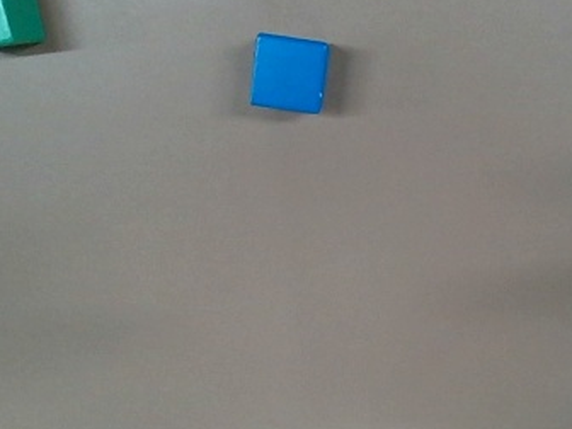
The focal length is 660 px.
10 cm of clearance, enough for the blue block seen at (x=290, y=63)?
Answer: yes
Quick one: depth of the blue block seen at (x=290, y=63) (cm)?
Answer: 46.2 cm
